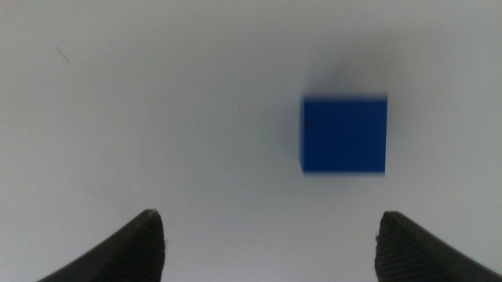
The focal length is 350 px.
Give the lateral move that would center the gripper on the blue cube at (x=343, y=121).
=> 0.049 m right.
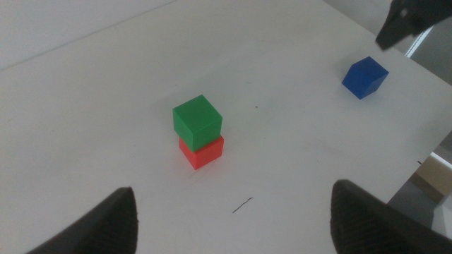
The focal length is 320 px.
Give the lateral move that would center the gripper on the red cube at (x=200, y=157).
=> 0.043 m left.
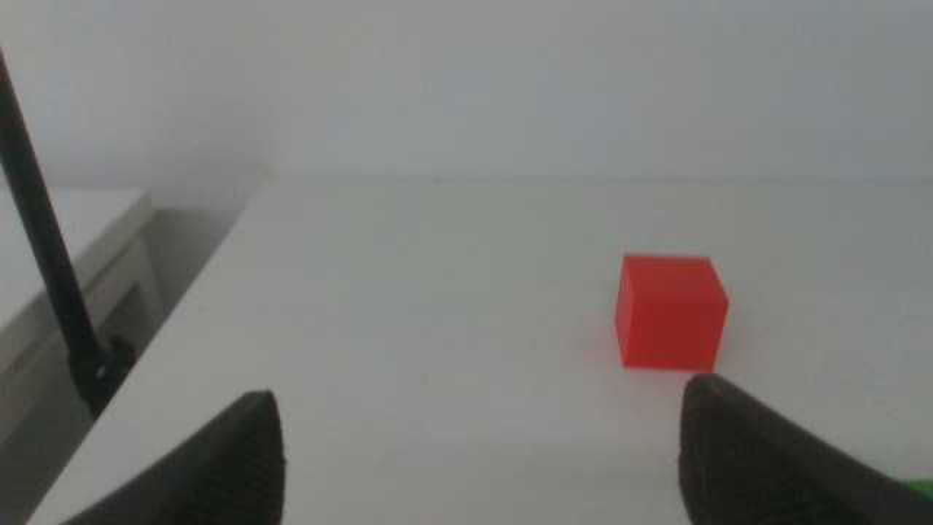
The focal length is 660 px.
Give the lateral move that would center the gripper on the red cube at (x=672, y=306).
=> 0.113 m right.
